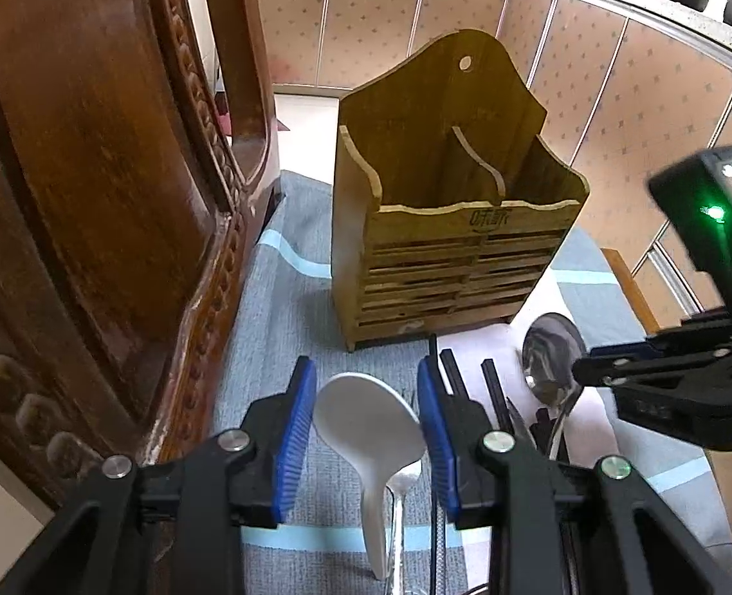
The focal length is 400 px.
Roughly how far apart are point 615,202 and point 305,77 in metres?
1.337

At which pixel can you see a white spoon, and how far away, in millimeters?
(372, 437), 124 millimeters

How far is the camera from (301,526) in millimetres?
183

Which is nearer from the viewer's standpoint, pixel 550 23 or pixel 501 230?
pixel 501 230

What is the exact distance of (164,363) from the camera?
141 millimetres

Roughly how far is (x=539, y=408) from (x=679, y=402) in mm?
153

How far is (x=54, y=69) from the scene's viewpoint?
7.0 centimetres

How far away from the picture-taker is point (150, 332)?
0.136m

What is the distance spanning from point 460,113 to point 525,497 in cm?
20.5

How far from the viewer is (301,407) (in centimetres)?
10.2

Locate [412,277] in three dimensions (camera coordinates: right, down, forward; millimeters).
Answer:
(25, -11, 214)

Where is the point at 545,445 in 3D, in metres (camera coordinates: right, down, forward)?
(0.115, 0.097, 0.224)

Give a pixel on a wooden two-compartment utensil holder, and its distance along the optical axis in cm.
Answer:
(455, 238), 19.8 cm

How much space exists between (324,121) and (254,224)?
53.30 inches

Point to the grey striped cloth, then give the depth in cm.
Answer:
[288, 257], 30.3 cm

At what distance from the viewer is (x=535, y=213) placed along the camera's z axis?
7.72 inches

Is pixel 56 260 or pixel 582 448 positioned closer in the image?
pixel 56 260

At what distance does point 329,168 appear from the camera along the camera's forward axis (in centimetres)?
119.5

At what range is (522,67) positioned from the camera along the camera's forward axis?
3.961 feet

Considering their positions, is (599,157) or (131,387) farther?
(599,157)
